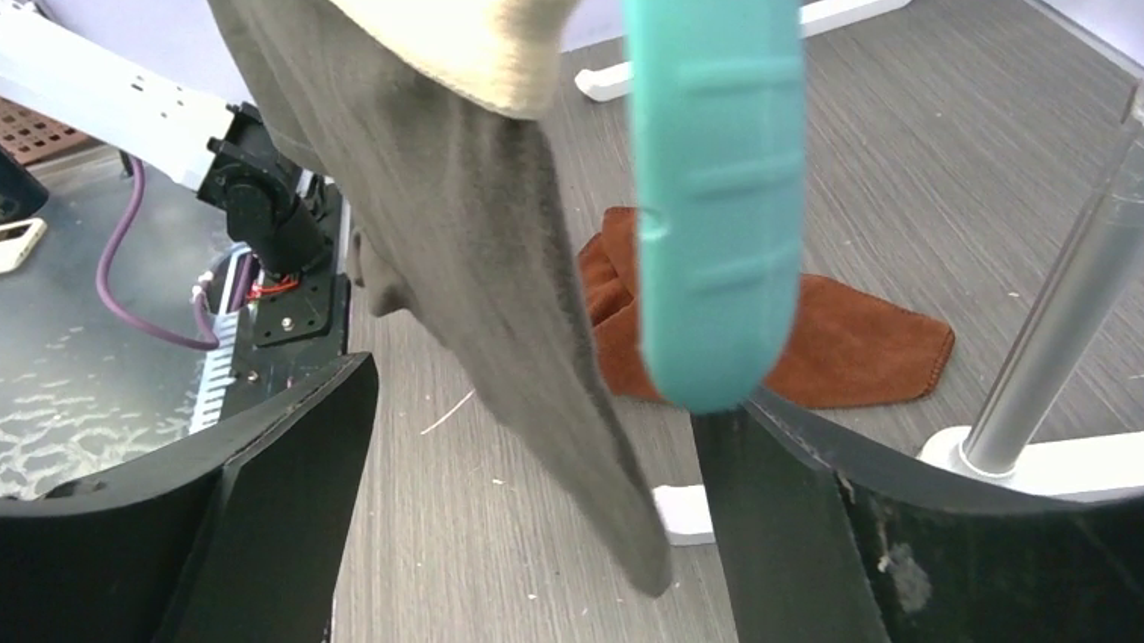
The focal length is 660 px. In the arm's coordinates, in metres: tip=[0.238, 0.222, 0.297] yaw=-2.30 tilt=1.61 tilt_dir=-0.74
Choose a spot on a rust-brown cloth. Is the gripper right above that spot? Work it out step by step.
Rust-brown cloth: pixel (867, 351)
Spot straight below the gripper: below the image
Offset right in the image ≈ 0.179 m
Offset up in the image ≈ 0.172 m
Image right, in the arm's axes = (cos(yaw), sin(yaw)) = (cos(-2.30), sin(-2.30)) = (-0.666, -0.746)
Image up, in the arm's axes = (-sin(yaw), cos(yaw)) = (0.746, -0.666)
Move = offset right × image right + offset up × image up = 0.179 × (-0.666, -0.746) + 0.172 × (0.746, -0.666) = (0.009, -0.248) m
Goal = tip + move = (0.238, 0.222) + (0.009, -0.248) = (0.247, -0.026) m
Distance to move = √(0.009² + (-0.248)²) = 0.248 m
Lined up (within 0.02 m)? 0.248 ≥ 0.02, so no
